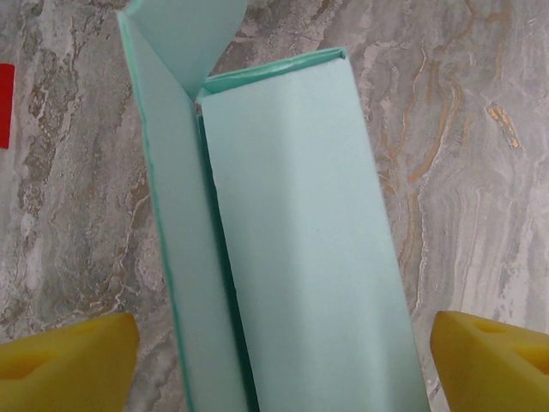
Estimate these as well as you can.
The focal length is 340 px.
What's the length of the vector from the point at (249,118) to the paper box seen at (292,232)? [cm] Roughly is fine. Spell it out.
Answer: Three centimetres.
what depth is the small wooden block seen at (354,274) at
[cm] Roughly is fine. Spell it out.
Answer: Can't see any small wooden block.
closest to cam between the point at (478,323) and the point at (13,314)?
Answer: The point at (478,323).
